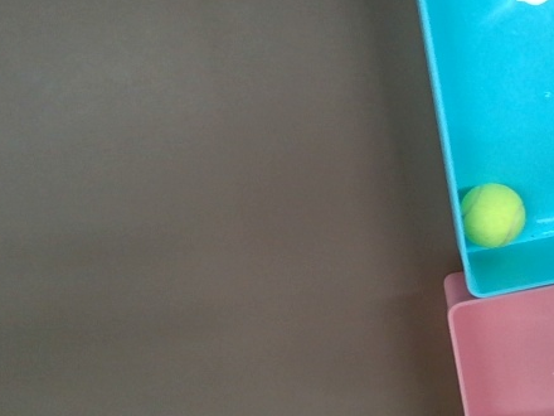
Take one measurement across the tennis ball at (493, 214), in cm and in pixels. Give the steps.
Physical size: about 6.2 cm
Edge pixels: (488, 185), (499, 245)
Apparent size = sqrt((499 - 488)^2 + (245 - 185)^2) = 61 px
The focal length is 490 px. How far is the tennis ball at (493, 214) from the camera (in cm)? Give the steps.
Depth = focal length * physical size / apparent size = 490 * 6.2 / 61 = 49.8 cm
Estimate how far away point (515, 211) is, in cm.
48.4
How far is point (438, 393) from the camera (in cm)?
60.8
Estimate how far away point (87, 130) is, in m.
0.519
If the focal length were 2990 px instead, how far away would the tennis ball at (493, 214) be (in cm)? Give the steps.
Depth = focal length * physical size / apparent size = 2990 * 6.2 / 61 = 303.9 cm
